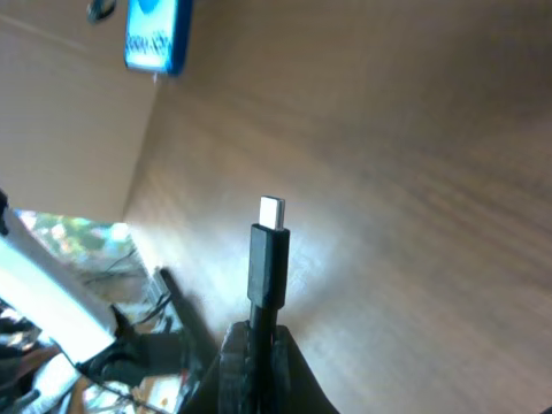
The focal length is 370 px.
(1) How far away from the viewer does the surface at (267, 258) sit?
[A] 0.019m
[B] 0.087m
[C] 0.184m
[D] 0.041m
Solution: [B]
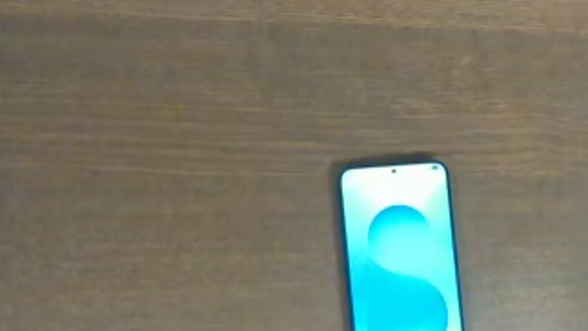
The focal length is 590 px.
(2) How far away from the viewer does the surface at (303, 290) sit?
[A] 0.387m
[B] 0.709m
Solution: [A]
